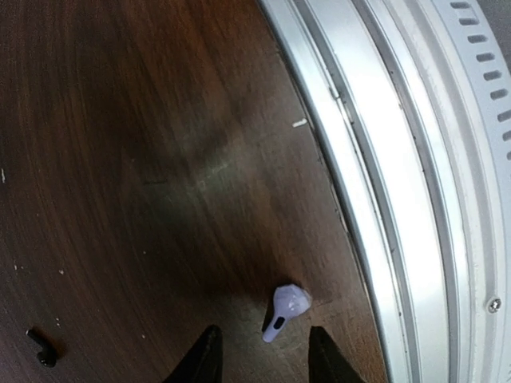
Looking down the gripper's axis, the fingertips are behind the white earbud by 1.0 inches.
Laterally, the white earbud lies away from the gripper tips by 0.5 inches right.
